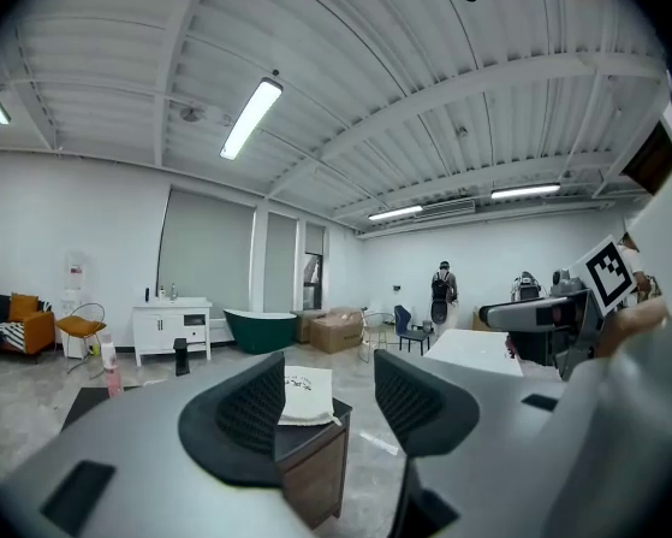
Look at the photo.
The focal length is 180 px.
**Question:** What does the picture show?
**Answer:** A wide-angle view from a gripper shows a bright, white-walled room with a pale cloth item on a dark table, a green bathtub, cardboard boxes, chairs and people in the background.

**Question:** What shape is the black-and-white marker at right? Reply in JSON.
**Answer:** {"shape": "square"}

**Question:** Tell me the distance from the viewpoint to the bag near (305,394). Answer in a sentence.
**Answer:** I'd estimate 48cm.

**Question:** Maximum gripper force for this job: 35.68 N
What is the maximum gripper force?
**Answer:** The maximum gripper force is 35.68 N.

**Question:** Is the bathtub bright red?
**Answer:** No, the bathtub is dark green.

